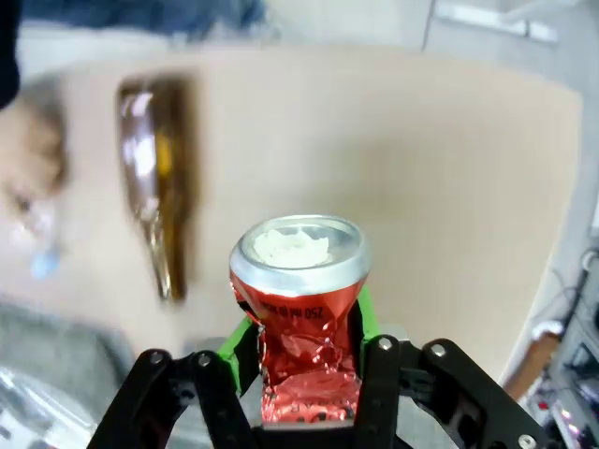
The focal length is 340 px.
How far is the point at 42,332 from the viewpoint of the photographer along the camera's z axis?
1.088ft

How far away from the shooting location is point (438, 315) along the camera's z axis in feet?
0.921

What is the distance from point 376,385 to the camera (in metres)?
0.086

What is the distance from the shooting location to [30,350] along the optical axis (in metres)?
0.314

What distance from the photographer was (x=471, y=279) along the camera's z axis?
26.4cm

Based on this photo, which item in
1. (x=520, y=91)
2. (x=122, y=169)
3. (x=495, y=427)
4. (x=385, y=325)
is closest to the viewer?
(x=495, y=427)

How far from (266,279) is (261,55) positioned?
0.578 ft

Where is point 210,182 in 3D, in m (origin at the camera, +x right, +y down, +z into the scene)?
(-0.073, -0.037, 0.256)

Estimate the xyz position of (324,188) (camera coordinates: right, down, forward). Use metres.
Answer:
(0.015, -0.031, 0.249)

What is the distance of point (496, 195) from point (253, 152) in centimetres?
19.0

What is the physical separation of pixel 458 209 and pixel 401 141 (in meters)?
0.069

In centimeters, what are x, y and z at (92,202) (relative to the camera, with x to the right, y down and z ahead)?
(-19.4, -2.6, 26.9)

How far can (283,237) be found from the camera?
5.02 inches

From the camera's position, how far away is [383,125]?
0.227m

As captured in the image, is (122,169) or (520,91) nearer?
(520,91)

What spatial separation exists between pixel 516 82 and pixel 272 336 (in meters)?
0.239

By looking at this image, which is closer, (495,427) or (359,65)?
(495,427)

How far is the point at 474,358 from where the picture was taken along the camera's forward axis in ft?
0.966

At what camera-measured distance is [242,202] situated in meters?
0.260

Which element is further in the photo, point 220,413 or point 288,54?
point 288,54

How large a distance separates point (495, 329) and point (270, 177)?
249 mm

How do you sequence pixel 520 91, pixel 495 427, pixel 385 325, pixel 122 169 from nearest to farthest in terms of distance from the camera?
1. pixel 495 427
2. pixel 520 91
3. pixel 122 169
4. pixel 385 325

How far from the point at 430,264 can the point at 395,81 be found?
0.475 feet
